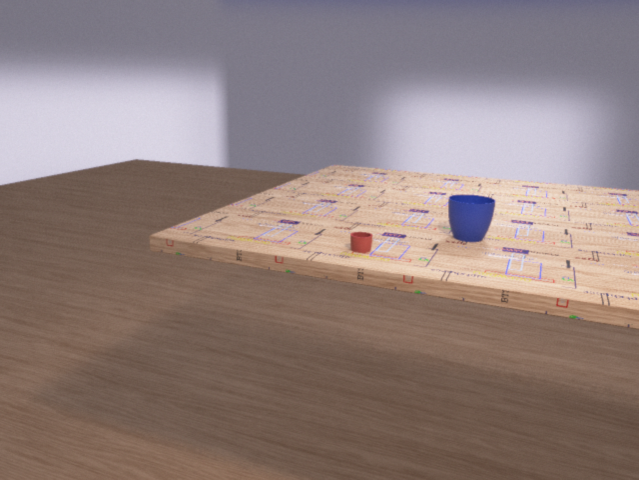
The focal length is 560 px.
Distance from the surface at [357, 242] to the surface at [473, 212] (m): 0.219 m
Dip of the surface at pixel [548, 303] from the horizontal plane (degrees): 90°
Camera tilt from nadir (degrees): 74°
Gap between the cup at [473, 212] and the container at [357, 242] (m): 0.165 m
